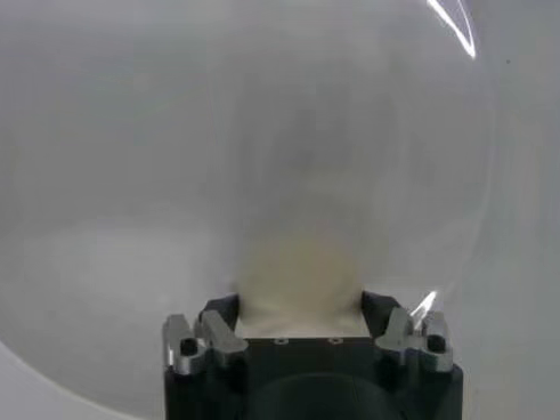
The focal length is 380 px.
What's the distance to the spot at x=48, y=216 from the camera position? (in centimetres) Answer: 20.0
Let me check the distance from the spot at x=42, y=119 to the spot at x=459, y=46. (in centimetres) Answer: 24.4
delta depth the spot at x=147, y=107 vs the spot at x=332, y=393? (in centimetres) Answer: 8.2
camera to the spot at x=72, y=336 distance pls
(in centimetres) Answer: 20.2
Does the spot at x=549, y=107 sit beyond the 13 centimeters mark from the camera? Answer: yes
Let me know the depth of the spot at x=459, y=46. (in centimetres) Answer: 23.5
